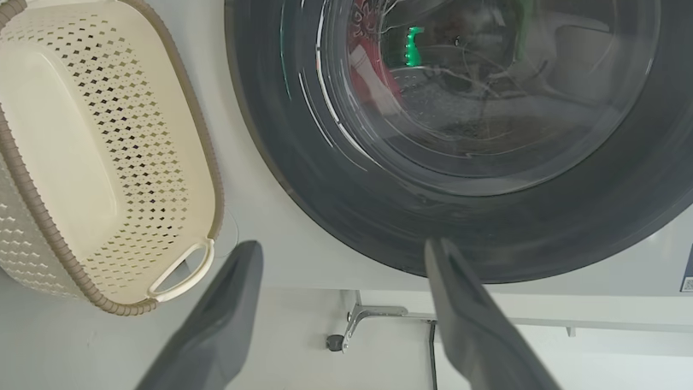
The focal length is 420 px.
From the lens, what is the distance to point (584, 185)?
0.357m

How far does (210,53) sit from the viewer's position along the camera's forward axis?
1.205ft

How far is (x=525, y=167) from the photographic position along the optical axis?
0.375 meters

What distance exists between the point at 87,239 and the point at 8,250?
13.3 centimetres

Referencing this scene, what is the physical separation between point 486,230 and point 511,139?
0.276ft

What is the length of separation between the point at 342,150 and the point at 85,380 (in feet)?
1.311

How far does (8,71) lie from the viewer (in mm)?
361

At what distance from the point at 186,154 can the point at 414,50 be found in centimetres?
24.5

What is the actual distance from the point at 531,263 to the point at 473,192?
0.259 feet

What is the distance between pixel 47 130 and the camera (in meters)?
0.402

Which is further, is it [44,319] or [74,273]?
[44,319]

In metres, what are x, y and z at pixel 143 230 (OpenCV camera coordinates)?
(-0.215, 0.038, 0.443)

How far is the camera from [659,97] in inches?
12.50

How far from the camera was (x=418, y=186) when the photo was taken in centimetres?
39.6

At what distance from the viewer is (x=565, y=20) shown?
32.3cm

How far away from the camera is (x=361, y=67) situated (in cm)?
36.5

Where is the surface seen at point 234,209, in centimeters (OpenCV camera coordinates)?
(-12.0, 1.5, 45.3)

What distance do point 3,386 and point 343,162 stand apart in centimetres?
38.5

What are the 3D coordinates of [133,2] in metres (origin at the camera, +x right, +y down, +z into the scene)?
(-0.173, -0.157, 0.328)
